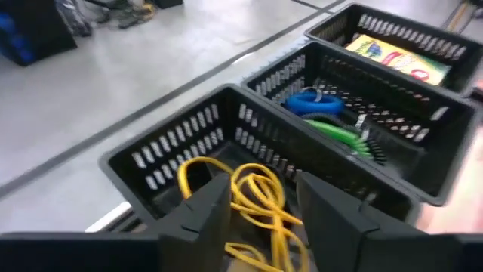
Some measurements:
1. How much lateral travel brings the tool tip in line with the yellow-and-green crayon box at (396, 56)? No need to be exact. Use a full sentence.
Measured left/right from the fingertips, the yellow-and-green crayon box at (396, 56) sits 6 in right.
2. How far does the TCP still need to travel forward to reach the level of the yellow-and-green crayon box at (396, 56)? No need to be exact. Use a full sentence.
The forward offset of the yellow-and-green crayon box at (396, 56) from the gripper's fingertips along the approach axis is 7 in.
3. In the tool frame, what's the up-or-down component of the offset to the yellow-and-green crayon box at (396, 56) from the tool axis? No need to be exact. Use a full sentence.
The gripper-frame vertical offset from the gripper line to the yellow-and-green crayon box at (396, 56) comes out to 2 in up.
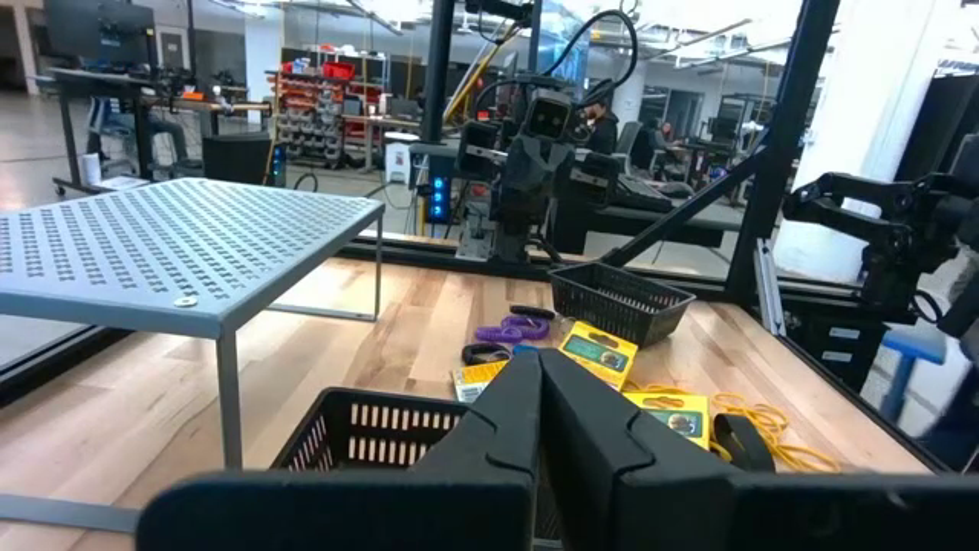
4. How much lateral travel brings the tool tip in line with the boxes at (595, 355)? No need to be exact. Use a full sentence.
Measured left/right from the fingertips, the boxes at (595, 355) sit 4 in right.
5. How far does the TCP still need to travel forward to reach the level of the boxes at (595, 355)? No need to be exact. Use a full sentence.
The forward offset of the boxes at (595, 355) from the gripper's fingertips along the approach axis is 14 in.
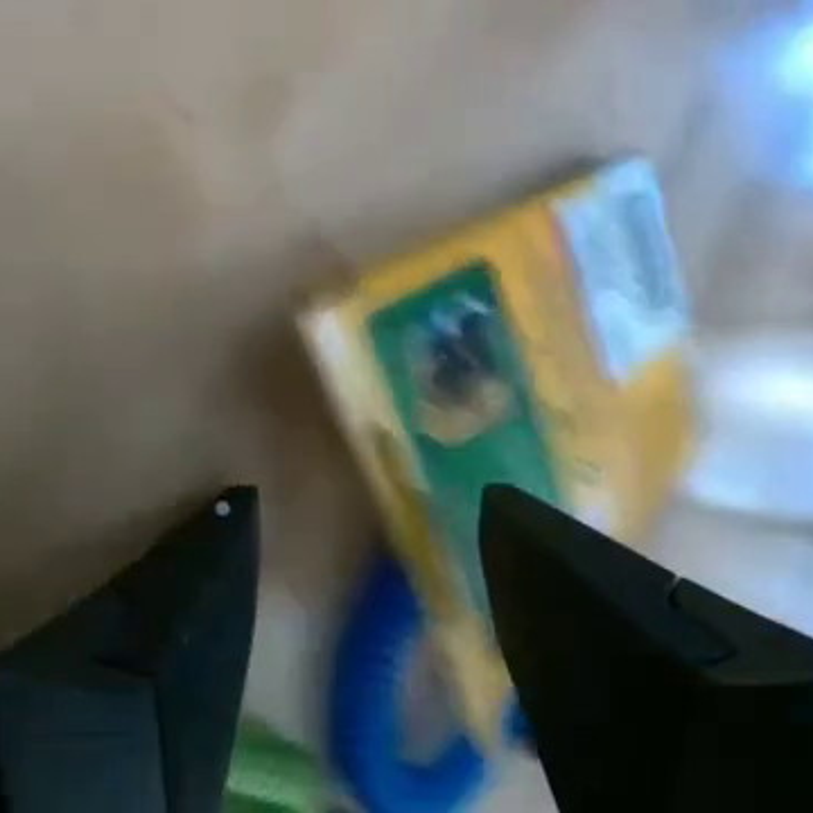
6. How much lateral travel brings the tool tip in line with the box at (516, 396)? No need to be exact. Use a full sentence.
Measured left/right from the fingertips, the box at (516, 396) sits 1 in right.
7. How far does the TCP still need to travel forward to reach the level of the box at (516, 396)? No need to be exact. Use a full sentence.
The forward offset of the box at (516, 396) from the gripper's fingertips along the approach axis is 1 in.
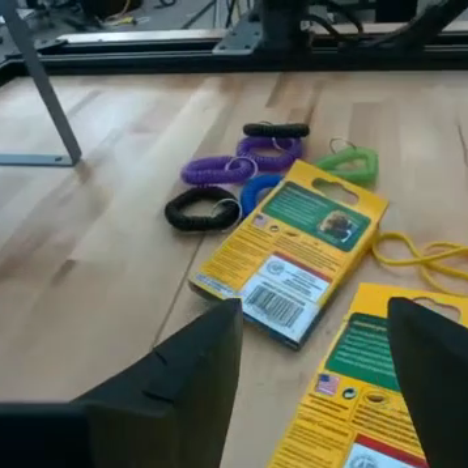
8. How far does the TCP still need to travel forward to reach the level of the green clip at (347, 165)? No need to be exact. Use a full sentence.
The forward offset of the green clip at (347, 165) from the gripper's fingertips along the approach axis is 9 in.
